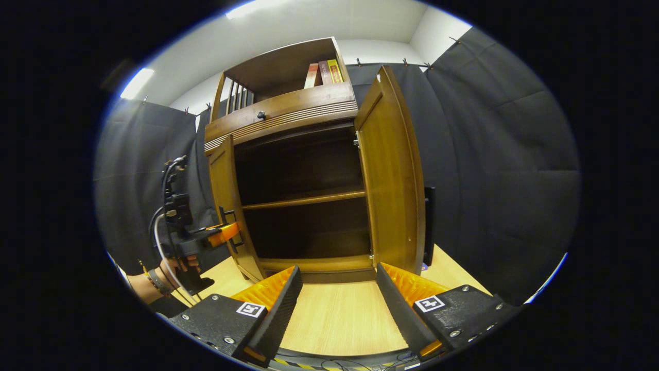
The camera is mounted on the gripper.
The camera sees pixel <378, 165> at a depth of twenty-eight centimetres.
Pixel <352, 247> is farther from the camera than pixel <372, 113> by forty-two centimetres.
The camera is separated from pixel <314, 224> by eighty-eight centimetres.
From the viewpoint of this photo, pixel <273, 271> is fifty-five centimetres away.
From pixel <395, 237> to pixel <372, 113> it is twenty-three centimetres.
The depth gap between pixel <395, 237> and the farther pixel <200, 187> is seventy-nine centimetres.
